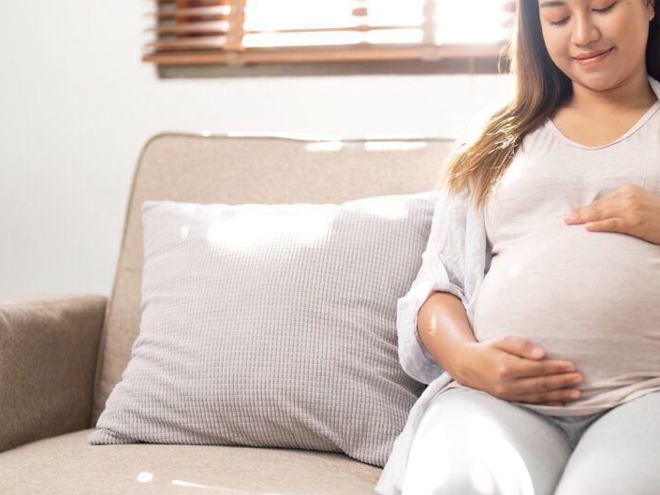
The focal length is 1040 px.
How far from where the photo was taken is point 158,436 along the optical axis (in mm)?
1683

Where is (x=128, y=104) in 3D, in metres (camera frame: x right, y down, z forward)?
(-0.48, -0.34, 2.50)

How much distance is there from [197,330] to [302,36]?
93 cm

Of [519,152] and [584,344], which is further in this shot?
[519,152]

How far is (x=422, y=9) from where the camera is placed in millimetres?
2268

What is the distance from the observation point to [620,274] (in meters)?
1.37

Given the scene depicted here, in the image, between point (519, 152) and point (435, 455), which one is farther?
point (519, 152)

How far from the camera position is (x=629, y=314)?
1346 mm

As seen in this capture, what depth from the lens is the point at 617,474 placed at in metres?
1.13

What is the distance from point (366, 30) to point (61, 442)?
1.09 m

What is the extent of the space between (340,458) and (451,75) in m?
0.97

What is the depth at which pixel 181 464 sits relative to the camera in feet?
5.03

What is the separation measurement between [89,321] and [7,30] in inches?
38.0

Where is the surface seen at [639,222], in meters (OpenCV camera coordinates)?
(0.43, -0.03, 1.40)

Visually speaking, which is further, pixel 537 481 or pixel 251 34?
pixel 251 34

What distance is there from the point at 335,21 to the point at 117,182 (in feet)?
2.14

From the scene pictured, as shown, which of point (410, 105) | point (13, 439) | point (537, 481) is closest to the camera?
point (537, 481)

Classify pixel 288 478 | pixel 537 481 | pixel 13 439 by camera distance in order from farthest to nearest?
pixel 13 439 > pixel 288 478 > pixel 537 481

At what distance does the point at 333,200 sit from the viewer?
1914 millimetres

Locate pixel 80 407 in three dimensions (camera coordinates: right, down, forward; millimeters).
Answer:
(-456, 293, 1956)

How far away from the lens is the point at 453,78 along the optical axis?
224 centimetres

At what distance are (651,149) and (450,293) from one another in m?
0.37

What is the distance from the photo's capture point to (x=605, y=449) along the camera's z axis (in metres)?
1.20
